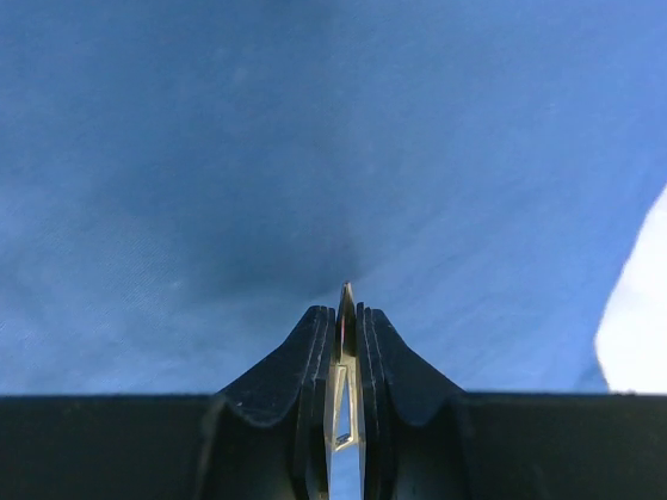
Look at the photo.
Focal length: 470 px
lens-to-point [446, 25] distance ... 11.8 cm
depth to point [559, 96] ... 15.6 cm
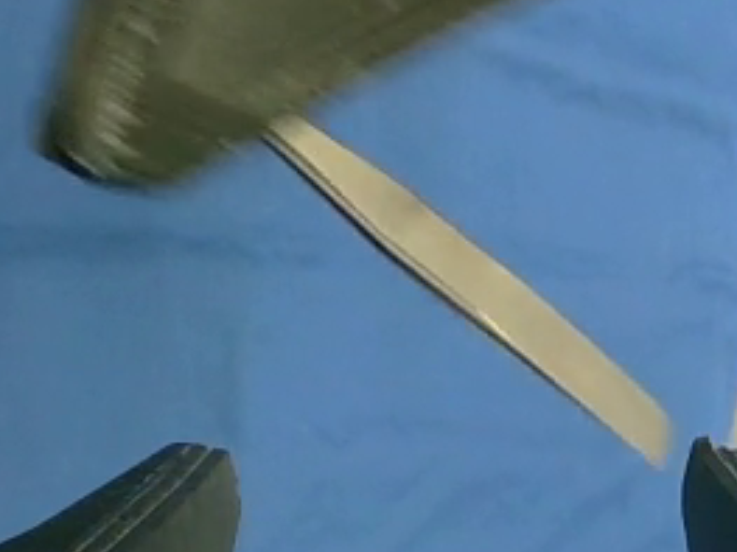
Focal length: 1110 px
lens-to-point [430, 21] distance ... 13.4 cm
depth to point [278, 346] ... 43.3 cm
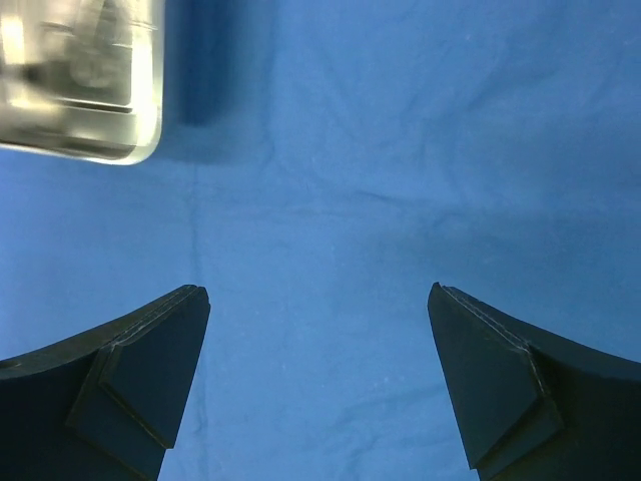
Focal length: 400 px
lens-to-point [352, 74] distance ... 27.6 cm
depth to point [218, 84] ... 31.1 cm
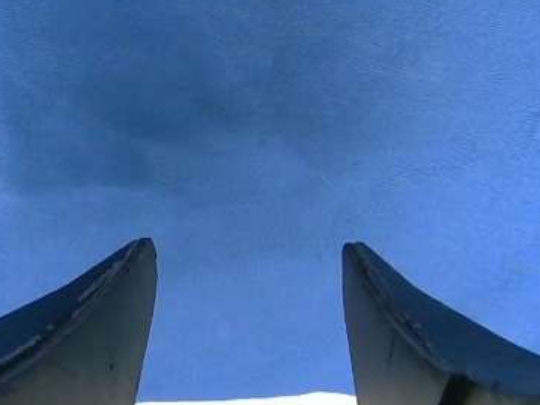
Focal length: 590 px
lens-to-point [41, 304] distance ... 10.0 cm
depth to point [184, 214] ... 16.9 cm
